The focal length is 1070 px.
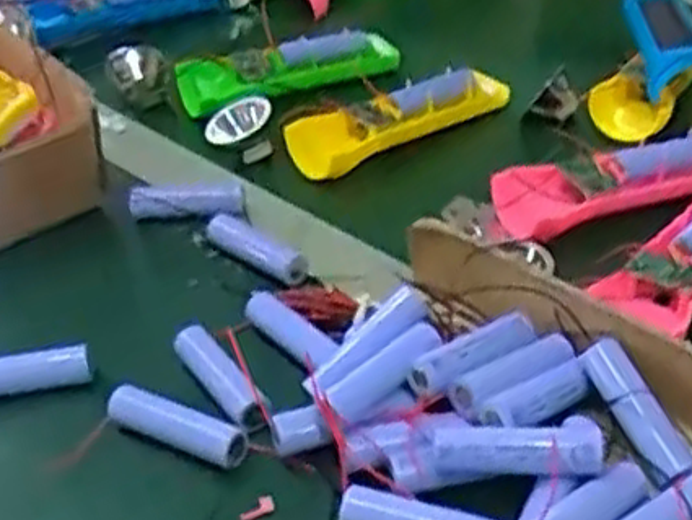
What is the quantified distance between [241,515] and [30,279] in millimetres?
218

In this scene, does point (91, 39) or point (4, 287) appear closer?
point (4, 287)

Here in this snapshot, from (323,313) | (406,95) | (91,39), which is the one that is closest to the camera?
(323,313)

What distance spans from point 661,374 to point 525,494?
77 millimetres

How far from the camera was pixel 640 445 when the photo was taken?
0.420 metres

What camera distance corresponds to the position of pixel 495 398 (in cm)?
44.0

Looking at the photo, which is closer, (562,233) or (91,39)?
(562,233)

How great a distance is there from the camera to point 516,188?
60.1cm

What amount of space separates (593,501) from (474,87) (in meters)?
0.357

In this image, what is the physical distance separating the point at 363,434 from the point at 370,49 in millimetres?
412

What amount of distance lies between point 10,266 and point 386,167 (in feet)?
0.824

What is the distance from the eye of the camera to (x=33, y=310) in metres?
0.567

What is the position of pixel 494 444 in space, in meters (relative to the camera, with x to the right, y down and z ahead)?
(0.057, 0.071, 0.414)

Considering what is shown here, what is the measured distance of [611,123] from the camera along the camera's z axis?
0.692 metres

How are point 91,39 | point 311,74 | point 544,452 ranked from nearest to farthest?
point 544,452
point 311,74
point 91,39

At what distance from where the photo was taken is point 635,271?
521 millimetres

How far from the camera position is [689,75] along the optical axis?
69.5 centimetres

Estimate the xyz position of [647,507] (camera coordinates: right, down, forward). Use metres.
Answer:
(0.116, 0.095, 0.410)

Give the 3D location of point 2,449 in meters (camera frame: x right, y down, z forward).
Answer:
(-0.157, 0.086, 0.494)

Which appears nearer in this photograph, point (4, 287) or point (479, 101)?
point (4, 287)

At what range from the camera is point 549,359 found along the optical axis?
473 mm

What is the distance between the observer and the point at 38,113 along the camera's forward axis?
63.2 centimetres

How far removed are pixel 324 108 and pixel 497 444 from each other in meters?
0.342
